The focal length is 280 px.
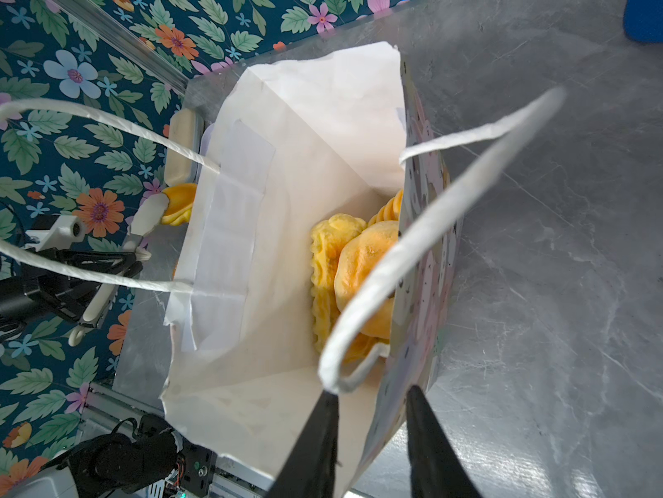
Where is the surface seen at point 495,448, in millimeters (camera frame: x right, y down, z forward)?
(180, 205, 291)

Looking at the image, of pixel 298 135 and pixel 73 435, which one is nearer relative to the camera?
pixel 298 135

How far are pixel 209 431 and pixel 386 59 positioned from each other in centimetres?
20.2

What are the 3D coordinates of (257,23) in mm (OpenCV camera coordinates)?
(-154, -452, 609)

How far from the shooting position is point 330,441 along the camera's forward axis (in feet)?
0.250

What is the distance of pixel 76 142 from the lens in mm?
678

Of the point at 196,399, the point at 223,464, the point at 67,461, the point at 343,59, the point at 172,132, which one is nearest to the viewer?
the point at 343,59

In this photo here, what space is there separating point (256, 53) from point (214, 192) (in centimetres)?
64.3

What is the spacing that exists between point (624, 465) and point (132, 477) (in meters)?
0.587

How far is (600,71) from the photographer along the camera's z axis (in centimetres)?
29.8

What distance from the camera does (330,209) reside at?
30.1 cm

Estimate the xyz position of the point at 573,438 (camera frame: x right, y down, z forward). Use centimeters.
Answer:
(24.5, 18.0, 25.7)

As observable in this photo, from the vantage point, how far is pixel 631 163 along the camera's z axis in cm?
26.7

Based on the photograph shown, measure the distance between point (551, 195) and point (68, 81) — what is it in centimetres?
93.5

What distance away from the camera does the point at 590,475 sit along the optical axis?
0.246m

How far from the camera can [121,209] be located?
75.2 cm

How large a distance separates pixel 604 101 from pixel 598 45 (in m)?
0.078

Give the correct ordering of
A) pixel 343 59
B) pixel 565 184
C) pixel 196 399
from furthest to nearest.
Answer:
pixel 565 184 > pixel 196 399 > pixel 343 59

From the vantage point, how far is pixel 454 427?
1.036ft

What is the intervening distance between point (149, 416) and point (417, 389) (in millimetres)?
655

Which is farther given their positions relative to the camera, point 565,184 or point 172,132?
point 172,132

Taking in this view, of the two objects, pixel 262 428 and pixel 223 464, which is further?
pixel 223 464

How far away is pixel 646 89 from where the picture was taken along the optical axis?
27.1cm
